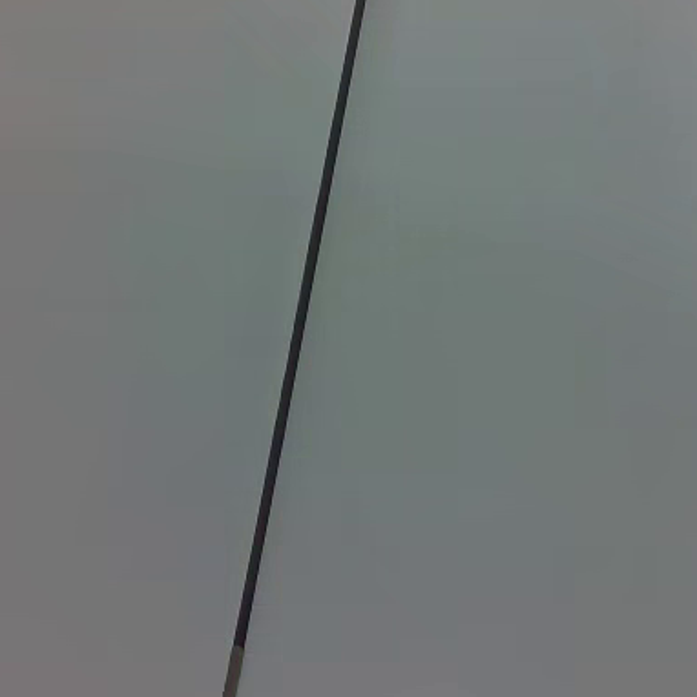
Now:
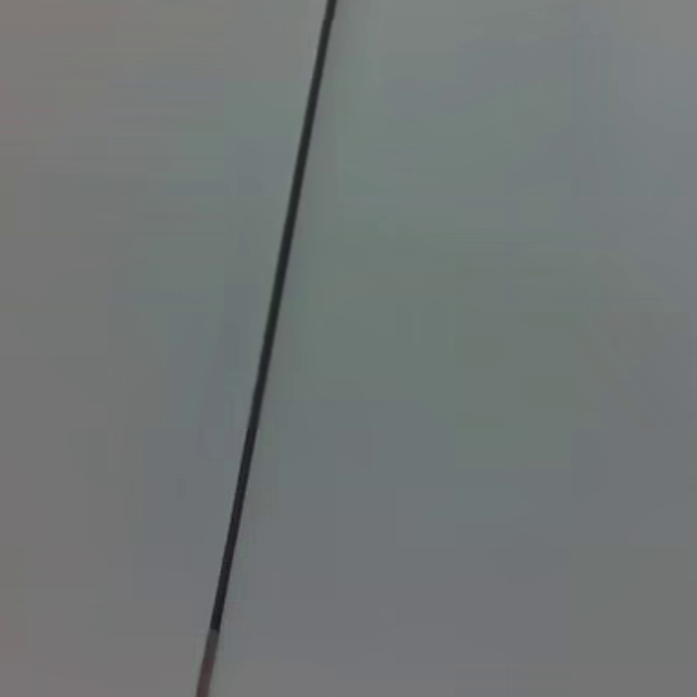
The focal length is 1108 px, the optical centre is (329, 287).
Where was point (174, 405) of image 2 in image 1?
[197, 395]
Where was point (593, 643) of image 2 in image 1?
[649, 657]
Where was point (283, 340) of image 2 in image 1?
[315, 326]
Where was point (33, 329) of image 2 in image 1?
[48, 311]
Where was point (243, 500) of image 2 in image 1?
[270, 498]
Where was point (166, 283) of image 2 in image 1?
[190, 264]
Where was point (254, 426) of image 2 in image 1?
[283, 418]
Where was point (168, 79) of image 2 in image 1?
[194, 46]
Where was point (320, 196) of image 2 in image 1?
[355, 172]
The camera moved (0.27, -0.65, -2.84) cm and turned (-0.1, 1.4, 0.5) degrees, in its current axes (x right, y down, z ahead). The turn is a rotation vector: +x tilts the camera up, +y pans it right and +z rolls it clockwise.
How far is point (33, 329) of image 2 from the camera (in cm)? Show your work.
In image 1: (48, 311)
Lens distortion: small
With the camera's turn undone = (48, 311) rotated by (0.1, -1.4, -0.5) degrees = (19, 312)
Shift in y = 312 - 329 = -17 px
Pixels from centre = 312 - 287 = 25 px
Depth = (focal length * move down - pixels from centre * move ahead) / shift = (1108 * (-0.65) - 25 * (-2.84)) / (-17) = (-720.2 - (-71)) / (-17) = -649.2 / (-17) = 38.2 cm
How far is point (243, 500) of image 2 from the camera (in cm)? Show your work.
In image 1: (270, 498)
Lens distortion: small
With the camera's turn undone = (270, 498) rotated by (0.1, -1.4, -0.5) degrees = (245, 497)
Shift in y = 497 - 500 = -3 px, too small to triangulate
Depth: about 39.7 cm
